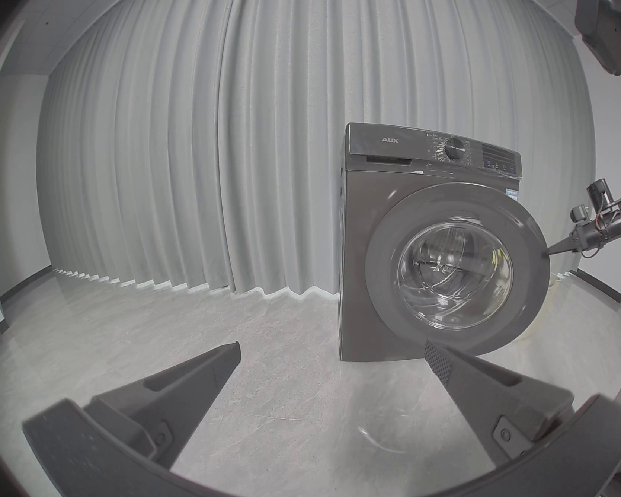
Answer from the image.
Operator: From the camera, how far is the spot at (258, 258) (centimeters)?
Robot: 116.1 cm
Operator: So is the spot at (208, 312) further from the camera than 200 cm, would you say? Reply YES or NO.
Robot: NO
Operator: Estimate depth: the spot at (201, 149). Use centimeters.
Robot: 93.9 cm
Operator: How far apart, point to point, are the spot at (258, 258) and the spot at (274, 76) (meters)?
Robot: 1.043 m
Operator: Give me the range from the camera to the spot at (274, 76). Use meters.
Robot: 0.826 m
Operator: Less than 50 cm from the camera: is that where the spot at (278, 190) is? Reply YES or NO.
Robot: NO
